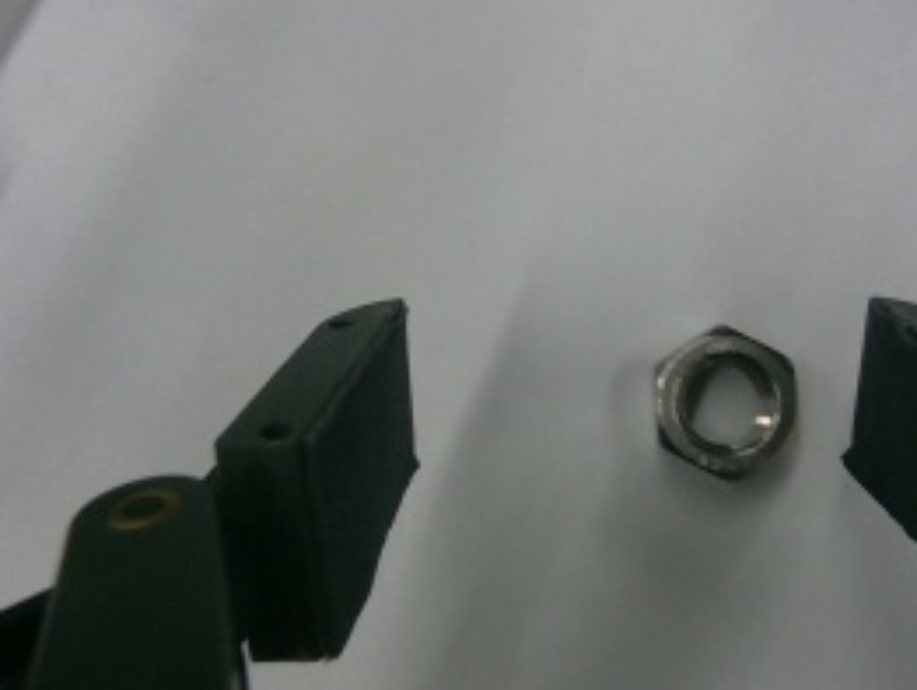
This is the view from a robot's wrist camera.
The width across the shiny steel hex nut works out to 2.2 cm.
